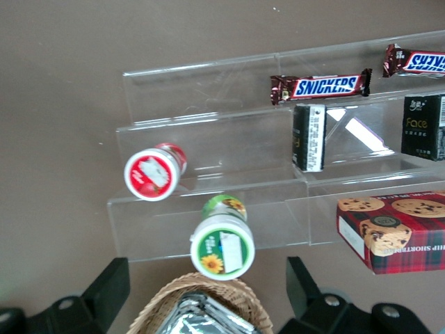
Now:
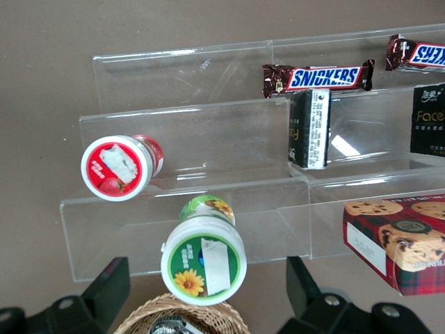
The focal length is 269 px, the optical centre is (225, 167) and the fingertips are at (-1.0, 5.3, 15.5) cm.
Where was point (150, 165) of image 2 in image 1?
[178, 172]
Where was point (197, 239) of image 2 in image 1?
[217, 232]
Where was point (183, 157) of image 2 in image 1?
[203, 160]
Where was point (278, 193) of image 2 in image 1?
[282, 191]
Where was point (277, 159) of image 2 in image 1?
[284, 160]
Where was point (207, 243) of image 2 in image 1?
[225, 235]
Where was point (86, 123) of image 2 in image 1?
[122, 134]
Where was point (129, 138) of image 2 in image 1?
[160, 151]
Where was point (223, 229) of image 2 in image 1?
[236, 225]
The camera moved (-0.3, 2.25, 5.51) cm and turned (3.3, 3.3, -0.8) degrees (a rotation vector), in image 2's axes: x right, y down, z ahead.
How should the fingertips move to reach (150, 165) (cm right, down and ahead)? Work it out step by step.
Same point in image 1: (178, 172)
Lens distortion: small
With the camera's turn undone = (178, 172) rotated by (-3.3, -3.3, 0.8) degrees = (162, 187)
Shift in y = 187 − 165 = 22 px
Pixels from centre = 187 − 167 = 20 px
Depth = (focal length × move down − pixels from centre × move ahead) / shift = (269 × 2.25 − 20 × 5.51) / 22 = (605.25 − 110.2) / 22 = 495.05 / 22 = 22.5 cm
Right of the camera = (x − centre x) × depth / focal length = (150 − 225) × 22.5 / 269 = -6.3 cm
Down from the camera = (y − centre y) × depth / focal length = (165 − 167) × 22.5 / 269 = -0.2 cm
Offset = (right, down, depth) − fingertips = (-6.3, -0.2, 22.5) − (-1.0, 5.3, 15.5) = (-5.3, -5.5, 7.0) cm
If I closed now, would that point be between the fingertips? no
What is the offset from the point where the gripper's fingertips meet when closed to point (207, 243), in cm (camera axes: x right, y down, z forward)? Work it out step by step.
Same point in image 1: (225, 235)
Lens distortion: small
With the camera's turn undone = (225, 235) rotated by (-3.3, -3.3, 0.8) degrees = (208, 252)
Shift in y = 252 − 243 = 9 px, too small to triangulate
Depth by eye ≈ 16.6 cm
Right of the camera = (x − centre x) × depth / focal length = (207 − 225) × 16.6 / 269 = -1.1 cm
Down from the camera = (y − centre y) × depth / focal length = (243 − 167) × 16.6 / 269 = 4.7 cm
Offset = (right, down, depth) − fingertips = (-1.1, 4.7, 16.6) − (-1.0, 5.3, 15.5) = (-0.1, -0.6, 1.1) cm
If I closed now, would that point be between the fingertips? maybe
